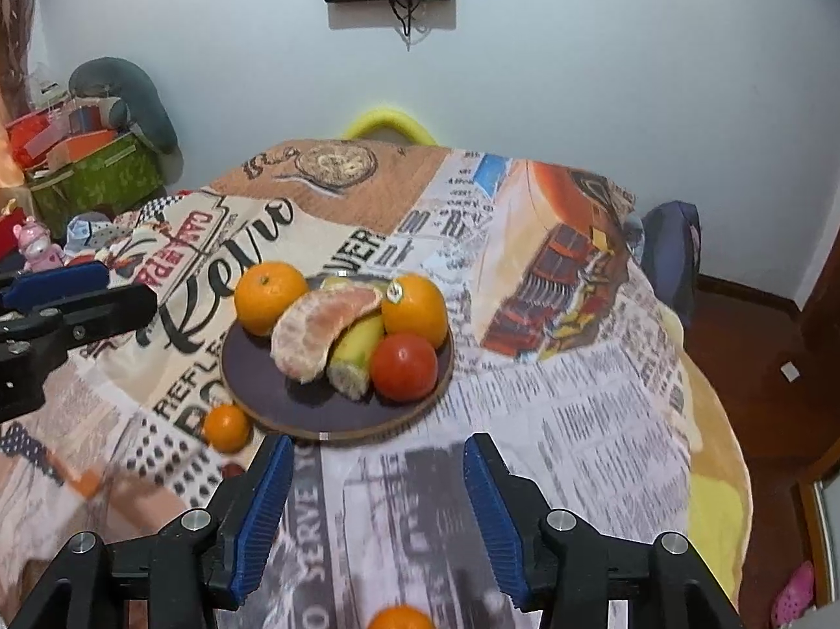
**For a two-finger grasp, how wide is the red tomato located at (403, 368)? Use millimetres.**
Maybe 47 mm.

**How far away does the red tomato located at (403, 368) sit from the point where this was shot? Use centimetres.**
Looks like 27.7 cm.

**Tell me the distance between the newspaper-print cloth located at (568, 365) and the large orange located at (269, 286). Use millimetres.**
~264 mm

